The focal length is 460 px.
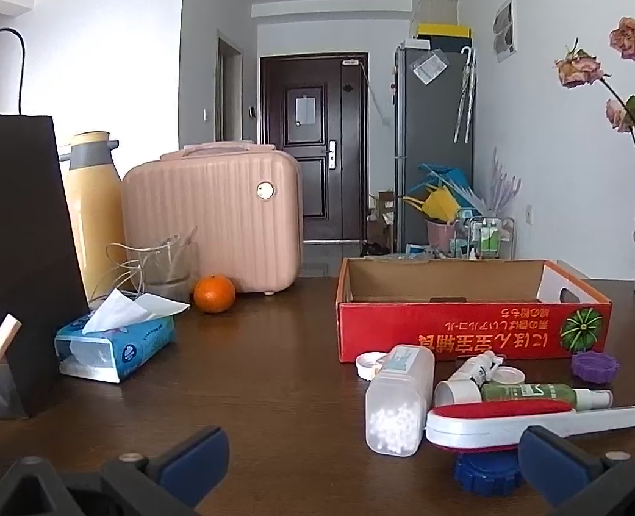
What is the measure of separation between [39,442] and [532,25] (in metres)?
2.325

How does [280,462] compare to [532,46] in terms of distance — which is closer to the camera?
[280,462]

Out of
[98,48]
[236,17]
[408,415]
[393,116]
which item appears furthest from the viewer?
[393,116]

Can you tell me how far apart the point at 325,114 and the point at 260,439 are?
4.829m

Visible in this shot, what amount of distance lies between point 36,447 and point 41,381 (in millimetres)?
109

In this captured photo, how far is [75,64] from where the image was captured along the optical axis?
108.59 inches

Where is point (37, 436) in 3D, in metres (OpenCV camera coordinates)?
(-0.283, 0.161, 0.362)

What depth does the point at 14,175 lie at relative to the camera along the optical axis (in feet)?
1.441

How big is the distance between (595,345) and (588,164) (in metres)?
1.201

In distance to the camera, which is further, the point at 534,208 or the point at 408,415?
the point at 534,208

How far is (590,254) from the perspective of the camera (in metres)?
1.395

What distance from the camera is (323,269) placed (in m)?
4.066

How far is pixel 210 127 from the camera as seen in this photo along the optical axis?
11.449 ft

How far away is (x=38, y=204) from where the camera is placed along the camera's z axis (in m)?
0.495

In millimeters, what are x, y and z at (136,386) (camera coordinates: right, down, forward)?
(-204, 135, 465)

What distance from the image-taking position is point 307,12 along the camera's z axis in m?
4.353

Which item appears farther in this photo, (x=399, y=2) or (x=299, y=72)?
(x=299, y=72)

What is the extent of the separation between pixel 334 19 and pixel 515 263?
4722 millimetres

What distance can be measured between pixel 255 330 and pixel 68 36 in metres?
3.282

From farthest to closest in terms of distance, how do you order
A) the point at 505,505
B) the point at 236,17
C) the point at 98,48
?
the point at 236,17 > the point at 98,48 > the point at 505,505

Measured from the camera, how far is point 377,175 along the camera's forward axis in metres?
4.949

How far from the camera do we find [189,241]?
0.726m

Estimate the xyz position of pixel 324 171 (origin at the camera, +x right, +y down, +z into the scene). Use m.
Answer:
(0.068, -0.964, 5.002)
